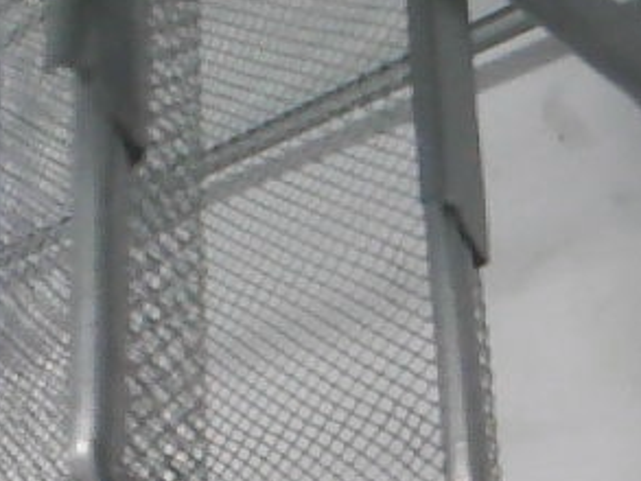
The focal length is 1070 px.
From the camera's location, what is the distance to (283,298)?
23.9 centimetres

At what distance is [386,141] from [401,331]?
0.042m

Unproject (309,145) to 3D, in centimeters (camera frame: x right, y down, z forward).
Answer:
(-0.3, -2.2, 24.6)

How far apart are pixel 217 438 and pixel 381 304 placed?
0.057 m

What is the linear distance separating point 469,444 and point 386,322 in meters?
0.083

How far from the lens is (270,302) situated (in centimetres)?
24.2

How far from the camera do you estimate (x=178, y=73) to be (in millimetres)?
148

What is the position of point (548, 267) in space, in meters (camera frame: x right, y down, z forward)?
(0.042, 0.005, 0.202)

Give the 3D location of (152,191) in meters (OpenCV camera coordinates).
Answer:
(-0.019, -0.006, 0.123)

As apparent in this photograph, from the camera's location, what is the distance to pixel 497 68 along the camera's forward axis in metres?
0.218

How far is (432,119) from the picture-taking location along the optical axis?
0.146 metres

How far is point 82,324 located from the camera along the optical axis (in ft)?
0.340

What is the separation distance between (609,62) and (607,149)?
0.028 m

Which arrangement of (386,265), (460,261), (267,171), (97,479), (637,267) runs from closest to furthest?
1. (97,479)
2. (460,261)
3. (637,267)
4. (386,265)
5. (267,171)

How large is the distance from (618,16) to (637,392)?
0.205 ft

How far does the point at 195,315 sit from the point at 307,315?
9.6 cm

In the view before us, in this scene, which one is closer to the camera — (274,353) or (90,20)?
(90,20)

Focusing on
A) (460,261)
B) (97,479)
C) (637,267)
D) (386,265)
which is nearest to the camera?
(97,479)

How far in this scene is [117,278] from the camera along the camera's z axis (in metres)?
0.107

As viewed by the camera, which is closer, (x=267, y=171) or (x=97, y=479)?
(x=97, y=479)

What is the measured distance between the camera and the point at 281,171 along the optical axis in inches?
9.77

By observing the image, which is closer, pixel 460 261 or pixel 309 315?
pixel 460 261

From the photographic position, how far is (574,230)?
0.199m
